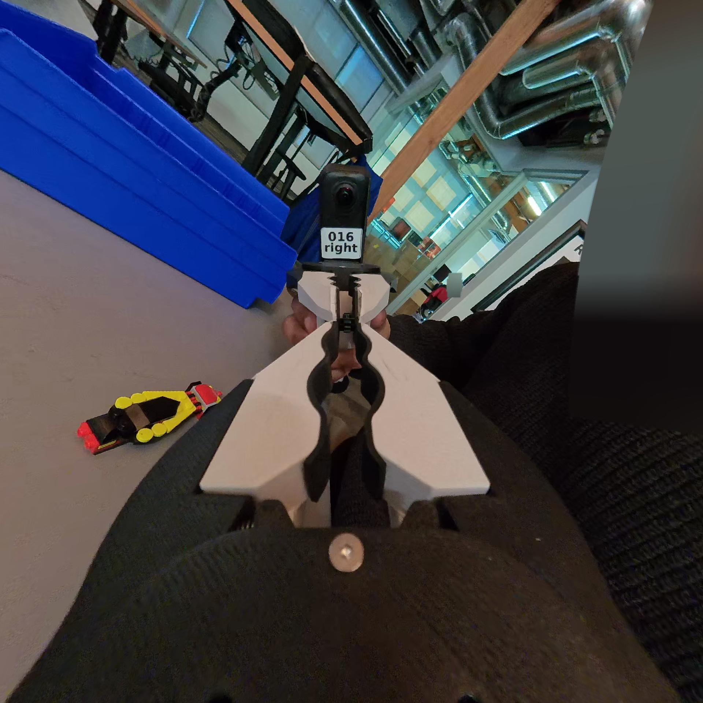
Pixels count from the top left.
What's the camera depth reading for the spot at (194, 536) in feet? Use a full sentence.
The spot at (194, 536) has a depth from the camera of 0.2 ft.

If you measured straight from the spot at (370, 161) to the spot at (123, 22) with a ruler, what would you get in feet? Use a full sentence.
The direct distance between the spot at (370, 161) and the spot at (123, 22) works out to 10.8 ft.

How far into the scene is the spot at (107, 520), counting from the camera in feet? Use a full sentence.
The estimated depth of the spot at (107, 520) from the camera is 0.5 ft.

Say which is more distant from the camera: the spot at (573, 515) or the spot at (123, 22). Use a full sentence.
Seen from the camera, of the spot at (573, 515) and the spot at (123, 22) the further one is the spot at (123, 22).

